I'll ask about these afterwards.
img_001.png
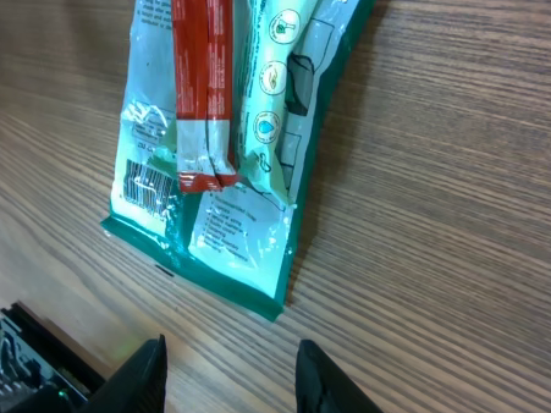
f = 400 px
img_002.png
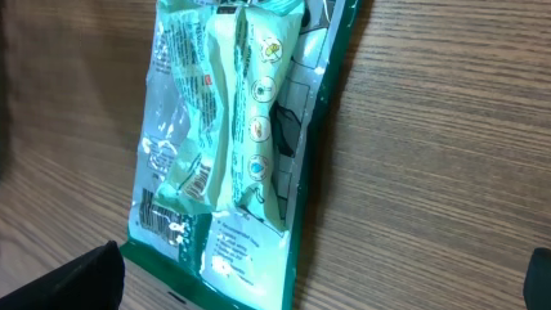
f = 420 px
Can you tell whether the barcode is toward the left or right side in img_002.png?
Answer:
left
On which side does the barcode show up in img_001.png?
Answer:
left
